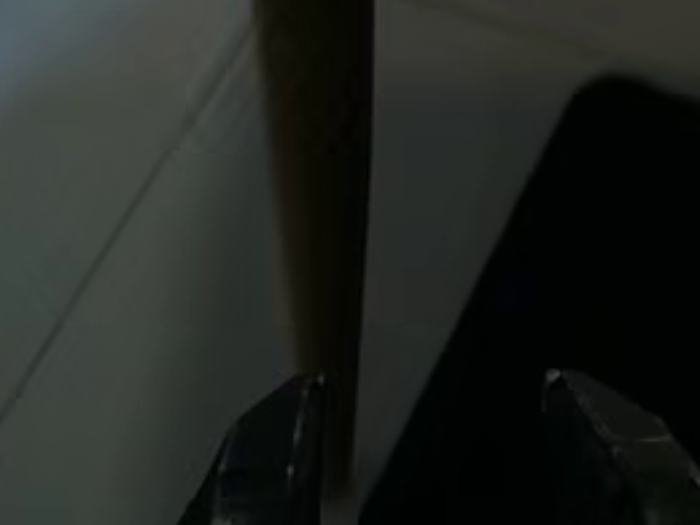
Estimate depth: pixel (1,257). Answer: Around 88.3 cm
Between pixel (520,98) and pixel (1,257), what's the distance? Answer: Around 45.1 cm
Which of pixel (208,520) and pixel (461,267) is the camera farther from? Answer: Pixel (461,267)
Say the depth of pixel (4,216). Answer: Around 89.2 cm
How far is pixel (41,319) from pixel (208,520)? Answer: Around 80.5 cm
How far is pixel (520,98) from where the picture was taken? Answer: Around 90.0 cm
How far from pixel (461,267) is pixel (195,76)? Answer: Around 28.2 cm
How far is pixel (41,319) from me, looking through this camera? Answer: Around 85.4 cm
